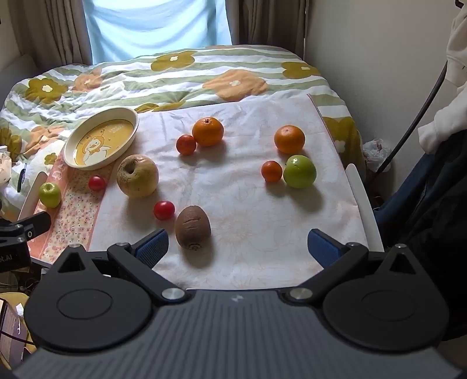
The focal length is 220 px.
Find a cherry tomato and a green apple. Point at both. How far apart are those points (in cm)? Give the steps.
Cherry tomato: at (164, 209), depth ≈ 31.3 cm
Green apple: at (300, 170), depth ≈ 33.2 cm
Difference in the image plane ≈ 21.7 cm
Depth difference = 33.2 - 31.3 = 1.9 cm
Distance = √(difference in the image plane² + depth difference²) = √(21.7² + 1.9²) = 21.8 cm
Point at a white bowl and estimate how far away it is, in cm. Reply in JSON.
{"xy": [124, 144], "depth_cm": 38.3}
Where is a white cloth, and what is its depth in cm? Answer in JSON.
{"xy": [261, 224], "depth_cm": 32.3}
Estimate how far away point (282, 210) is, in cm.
33.7
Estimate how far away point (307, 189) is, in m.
0.358
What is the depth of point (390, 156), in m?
0.580
